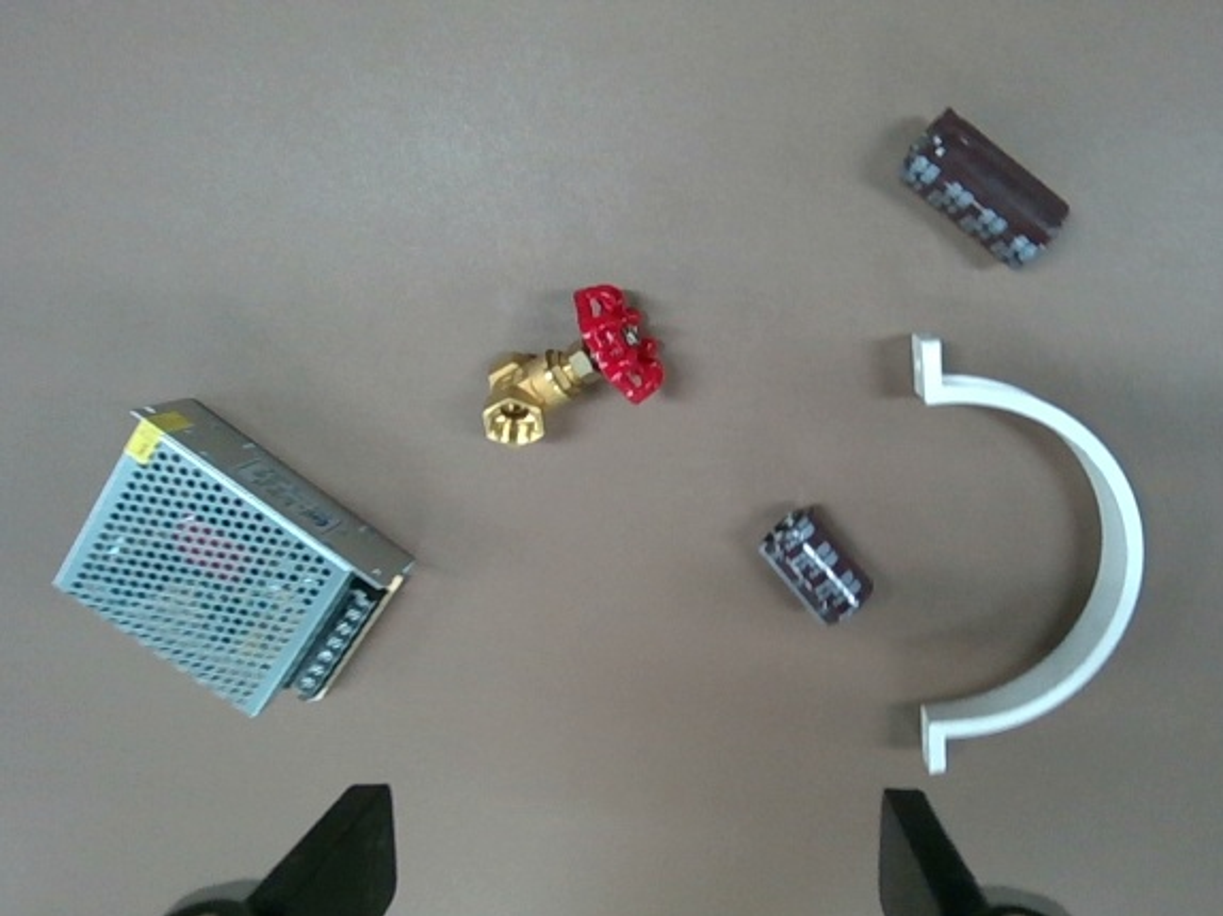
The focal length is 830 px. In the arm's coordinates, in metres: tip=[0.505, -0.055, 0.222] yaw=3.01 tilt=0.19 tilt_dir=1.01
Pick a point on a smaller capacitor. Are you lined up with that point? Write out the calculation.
Smaller capacitor: at (832, 584)
Where the gripper would land: (703, 529)
Error right in the picture ≈ 0.057 m
Error up in the picture ≈ -0.018 m
Picture right, in the arm's axes = (cos(yaw), sin(yaw)) = (cos(3.01), sin(3.01)) = (-0.991, 0.131)
Picture up, in the arm's axes = (-sin(yaw), cos(yaw)) = (-0.131, -0.991)
Move = error right × picture right + error up × picture up = 0.057 × (-0.991, 0.131) + (-0.018) × (-0.131, -0.991) = (-0.054, 0.025) m
New position = tip + move = (0.505, -0.055) + (-0.054, 0.025) = (0.451, -0.030) m
Distance to move = √((-0.054)² + 0.025²) = 0.060 m
Lined up (within 0.02 m)? 0.060 ≥ 0.02, so no
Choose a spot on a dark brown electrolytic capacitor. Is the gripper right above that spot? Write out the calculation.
Dark brown electrolytic capacitor: at (968, 180)
Where the gripper would land: (703, 529)
Error right in the picture ≈ 0.104 m
Error up in the picture ≈ 0.144 m
Picture right, in the arm's axes = (cos(yaw), sin(yaw)) = (cos(3.01), sin(3.01)) = (-0.991, 0.131)
Picture up, in the arm's axes = (-sin(yaw), cos(yaw)) = (-0.131, -0.991)
Move = error right × picture right + error up × picture up = 0.104 × (-0.991, 0.131) + 0.144 × (-0.131, -0.991) = (-0.122, -0.129) m
New position = tip + move = (0.505, -0.055) + (-0.122, -0.129) = (0.383, -0.184) m
Distance to move = √((-0.122)² + (-0.129)²) = 0.178 m
Lined up (within 0.02 m)? 0.178 ≥ 0.02, so no
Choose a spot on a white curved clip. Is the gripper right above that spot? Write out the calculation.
White curved clip: at (1049, 682)
Where the gripper would land: (703, 529)
Error right in the picture ≈ 0.156 m
Error up in the picture ≈ -0.067 m
Picture right, in the arm's axes = (cos(yaw), sin(yaw)) = (cos(3.01), sin(3.01)) = (-0.991, 0.131)
Picture up, in the arm's axes = (-sin(yaw), cos(yaw)) = (-0.131, -0.991)
Move = error right × picture right + error up × picture up = 0.156 × (-0.991, 0.131) + (-0.067) × (-0.131, -0.991) = (-0.146, 0.087) m
New position = tip + move = (0.505, -0.055) + (-0.146, 0.087) = (0.359, 0.032) m
Distance to move = √((-0.146)² + 0.087²) = 0.170 m
Lined up (within 0.02 m)? 0.170 ≥ 0.02, so no
